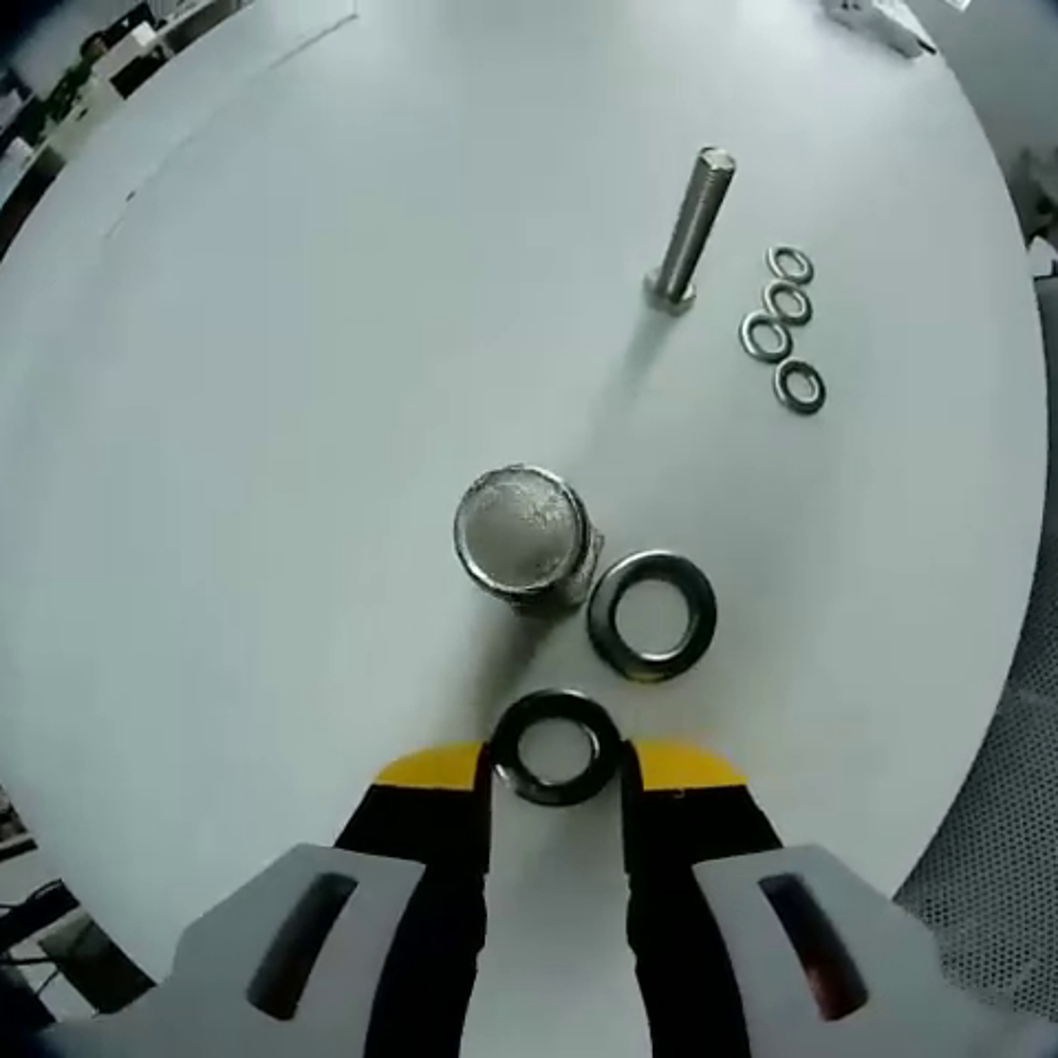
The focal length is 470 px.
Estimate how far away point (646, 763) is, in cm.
8.8
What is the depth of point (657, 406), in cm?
12.9
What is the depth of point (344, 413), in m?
0.131
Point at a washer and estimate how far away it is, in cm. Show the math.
Pixel: (664, 567)
Endpoints: (652, 552), (652, 682)
Apparent size = 682 - 552 = 130 px
True size: about 3.6 cm
Distance = focal length * true size / apparent size = 470 * 3.6 / 130 = 13.0 cm
